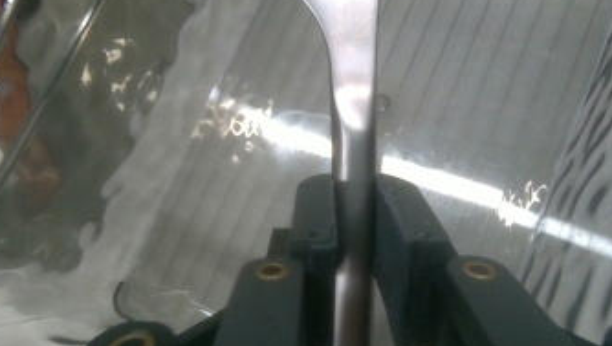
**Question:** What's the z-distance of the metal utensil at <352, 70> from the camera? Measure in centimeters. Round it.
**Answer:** Depth: 10 cm.

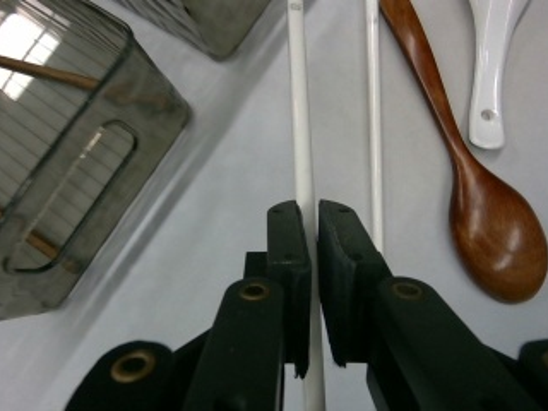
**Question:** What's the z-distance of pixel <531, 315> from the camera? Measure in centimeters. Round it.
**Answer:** Depth: 18 cm.

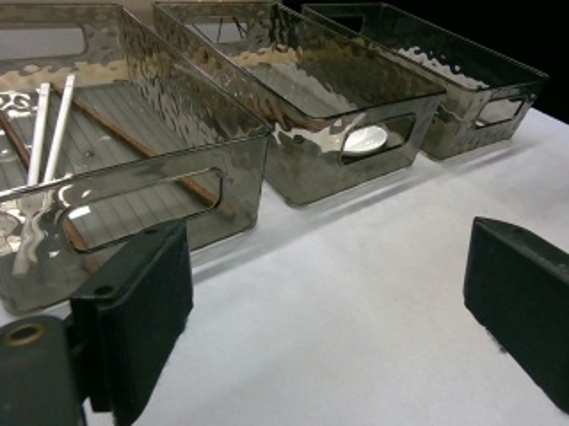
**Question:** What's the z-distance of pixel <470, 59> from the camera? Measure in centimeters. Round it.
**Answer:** Depth: 46 cm.

